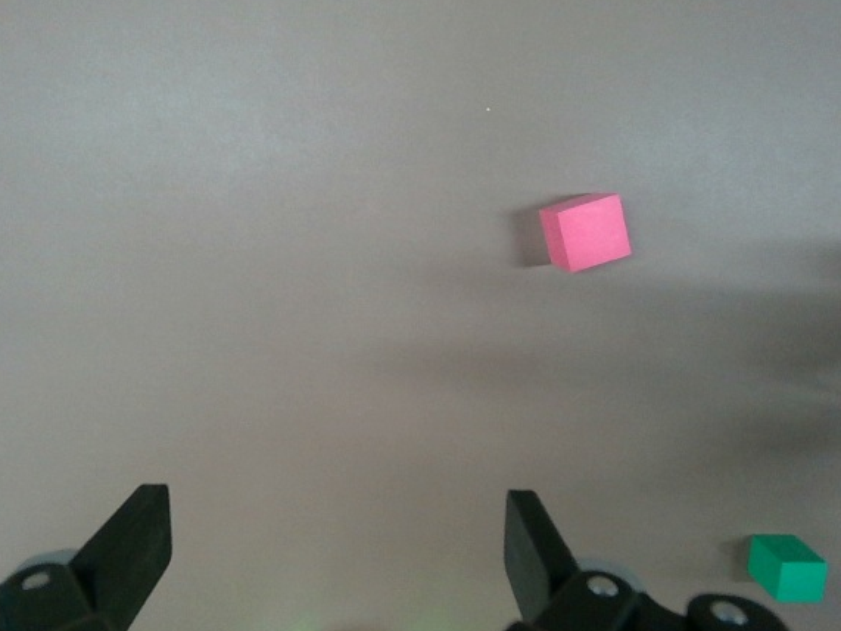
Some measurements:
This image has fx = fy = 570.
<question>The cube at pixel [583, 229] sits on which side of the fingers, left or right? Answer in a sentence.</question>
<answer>Measured against the claw, the cube at pixel [583, 229] lies right.</answer>
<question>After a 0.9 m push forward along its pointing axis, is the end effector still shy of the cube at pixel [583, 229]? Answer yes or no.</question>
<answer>No.</answer>
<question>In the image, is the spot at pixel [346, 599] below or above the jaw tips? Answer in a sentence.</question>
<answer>The spot at pixel [346, 599] appears below the jaw tips in the image.</answer>
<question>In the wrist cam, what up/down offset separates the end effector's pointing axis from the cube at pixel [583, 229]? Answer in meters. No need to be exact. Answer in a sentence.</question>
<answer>Looking through the wrist camera, the vertical separation between the gripper's forward line and the cube at pixel [583, 229] is 0.10 m up.</answer>
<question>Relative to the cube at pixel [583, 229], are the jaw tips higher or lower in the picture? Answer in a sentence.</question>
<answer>In the picture, the jaw tips appear lower than the cube at pixel [583, 229].</answer>
